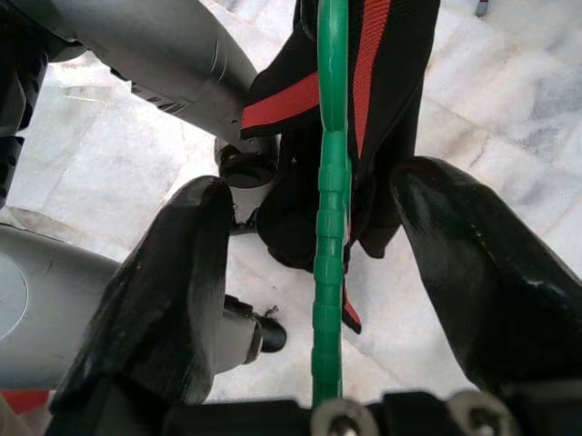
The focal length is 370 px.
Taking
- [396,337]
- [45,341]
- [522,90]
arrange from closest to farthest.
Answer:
[45,341] < [396,337] < [522,90]

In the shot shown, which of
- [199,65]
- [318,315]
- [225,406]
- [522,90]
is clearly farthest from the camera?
[522,90]

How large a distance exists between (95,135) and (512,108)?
0.983 metres

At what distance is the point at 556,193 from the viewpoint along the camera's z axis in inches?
31.20

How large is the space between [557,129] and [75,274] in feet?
3.198

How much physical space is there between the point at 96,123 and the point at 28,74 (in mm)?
731

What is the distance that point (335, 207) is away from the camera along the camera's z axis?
0.304 feet

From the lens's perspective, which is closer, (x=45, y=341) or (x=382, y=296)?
(x=45, y=341)

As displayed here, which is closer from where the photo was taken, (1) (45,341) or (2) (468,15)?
(1) (45,341)

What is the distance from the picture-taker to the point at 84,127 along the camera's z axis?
0.889 m

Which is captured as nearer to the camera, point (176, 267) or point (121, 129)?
point (176, 267)

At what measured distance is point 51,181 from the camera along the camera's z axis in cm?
86.8

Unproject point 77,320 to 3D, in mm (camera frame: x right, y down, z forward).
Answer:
(-133, 68, 226)

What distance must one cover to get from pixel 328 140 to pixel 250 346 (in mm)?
391

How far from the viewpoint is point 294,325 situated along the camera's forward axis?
29.06 inches

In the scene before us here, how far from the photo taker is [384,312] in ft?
2.392

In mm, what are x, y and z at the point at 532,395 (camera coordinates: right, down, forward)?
(40, 30, 60)

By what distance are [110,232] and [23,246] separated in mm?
660

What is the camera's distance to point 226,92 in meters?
0.327

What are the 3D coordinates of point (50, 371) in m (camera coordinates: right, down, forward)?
(-0.146, 0.097, 0.220)

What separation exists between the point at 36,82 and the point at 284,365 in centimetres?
63.6

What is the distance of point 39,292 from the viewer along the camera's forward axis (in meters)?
0.210

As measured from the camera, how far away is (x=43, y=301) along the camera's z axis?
0.692 ft
